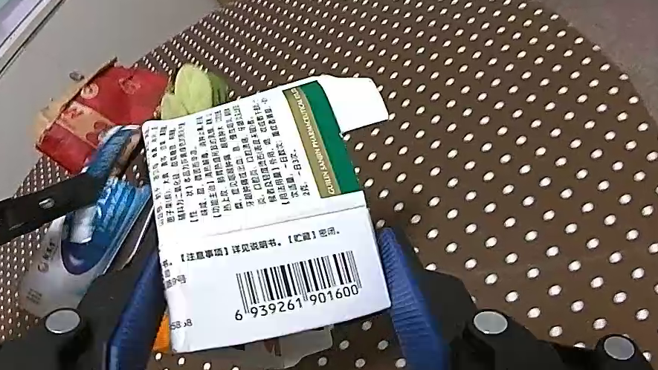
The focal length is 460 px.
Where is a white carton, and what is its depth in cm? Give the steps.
Position in the image: (265, 232)
Endpoints: (157, 227), (364, 199)
Apparent size = sqrt((364 - 157)^2 + (227 - 199)^2) = 209 px
Actual size ≈ 5.1 cm
Depth = focal length * actual size / apparent size = 460 * 5.1 / 209 = 11.2 cm
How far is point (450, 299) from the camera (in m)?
0.083
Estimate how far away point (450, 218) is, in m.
0.188
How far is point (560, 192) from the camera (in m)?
0.166
